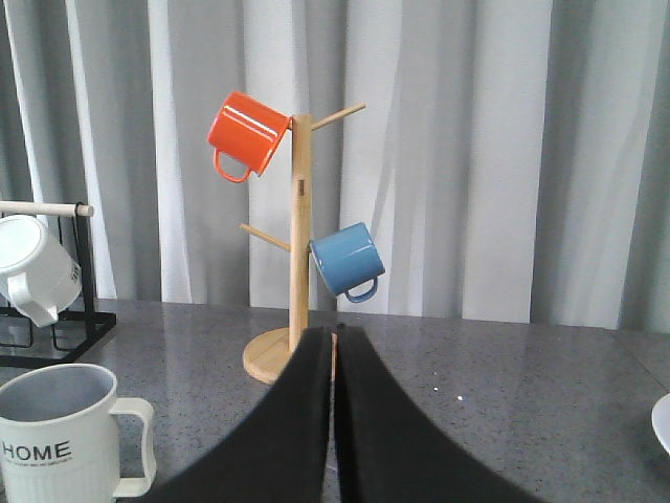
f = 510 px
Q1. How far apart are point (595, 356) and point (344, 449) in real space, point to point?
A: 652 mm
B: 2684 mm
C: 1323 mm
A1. A

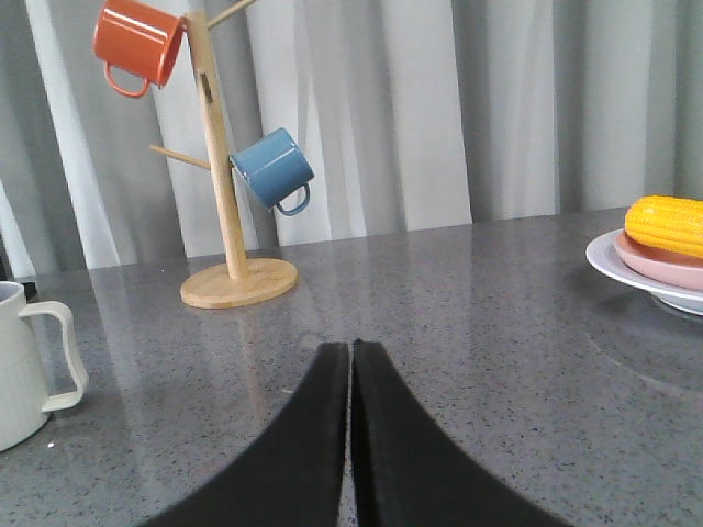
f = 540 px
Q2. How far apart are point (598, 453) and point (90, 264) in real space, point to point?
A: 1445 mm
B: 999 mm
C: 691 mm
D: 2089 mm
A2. C

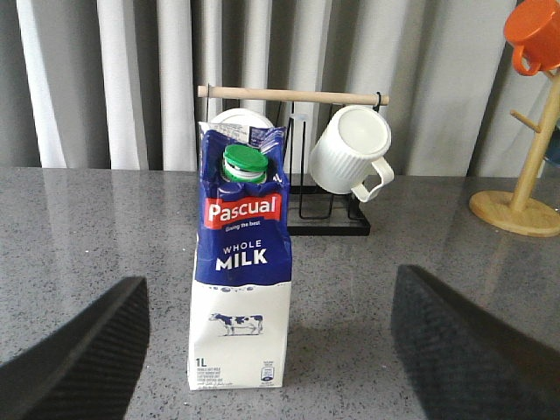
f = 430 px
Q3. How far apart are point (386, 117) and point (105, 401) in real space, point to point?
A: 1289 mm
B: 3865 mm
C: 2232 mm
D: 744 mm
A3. D

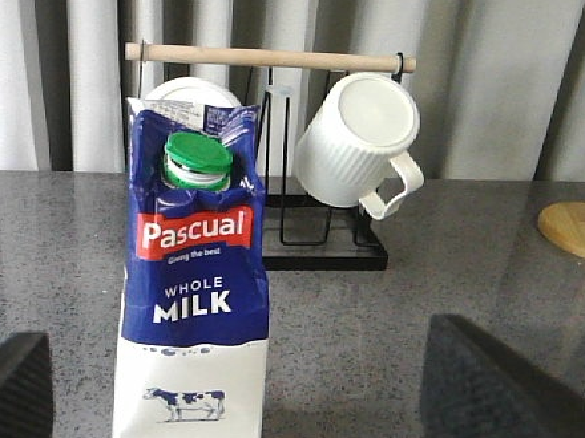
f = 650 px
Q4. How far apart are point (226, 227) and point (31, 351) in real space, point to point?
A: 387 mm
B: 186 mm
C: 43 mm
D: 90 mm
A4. B

